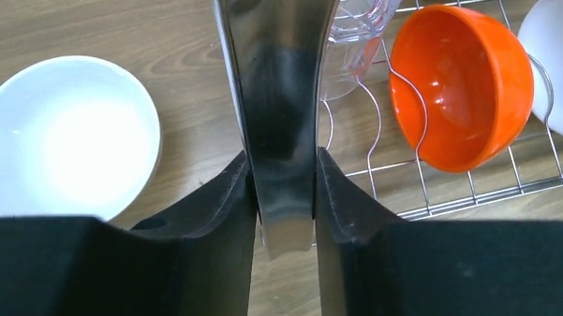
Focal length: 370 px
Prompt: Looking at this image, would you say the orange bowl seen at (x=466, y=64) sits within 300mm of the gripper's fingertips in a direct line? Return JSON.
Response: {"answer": true}

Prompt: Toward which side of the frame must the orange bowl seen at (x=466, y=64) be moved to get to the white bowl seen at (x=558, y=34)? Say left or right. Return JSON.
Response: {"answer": "right"}

